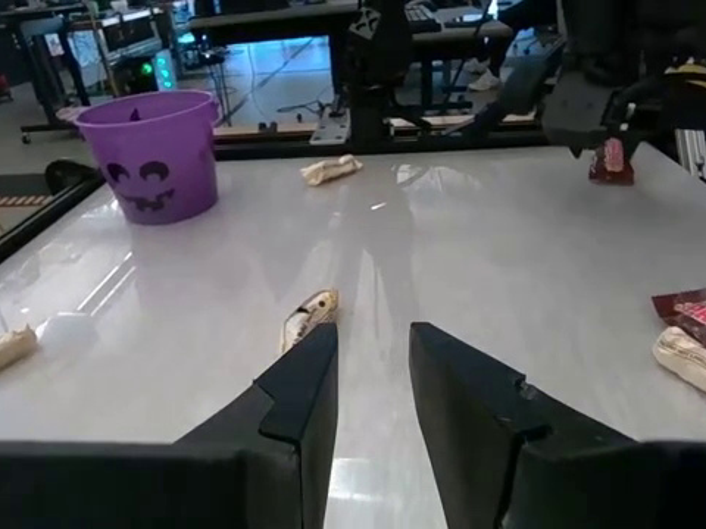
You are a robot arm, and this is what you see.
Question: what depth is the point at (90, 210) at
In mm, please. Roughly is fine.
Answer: about 570 millimetres

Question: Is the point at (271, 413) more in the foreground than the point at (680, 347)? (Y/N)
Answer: Y

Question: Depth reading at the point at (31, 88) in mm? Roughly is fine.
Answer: about 5014 millimetres

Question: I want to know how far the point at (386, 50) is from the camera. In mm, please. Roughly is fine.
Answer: about 585 millimetres

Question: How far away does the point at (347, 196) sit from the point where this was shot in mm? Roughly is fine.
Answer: about 556 millimetres

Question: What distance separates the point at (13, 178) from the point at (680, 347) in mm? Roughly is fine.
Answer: about 4458 millimetres

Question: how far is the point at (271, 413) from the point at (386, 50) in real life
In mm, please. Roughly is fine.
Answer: about 594 millimetres

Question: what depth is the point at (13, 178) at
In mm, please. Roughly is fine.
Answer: about 3618 millimetres

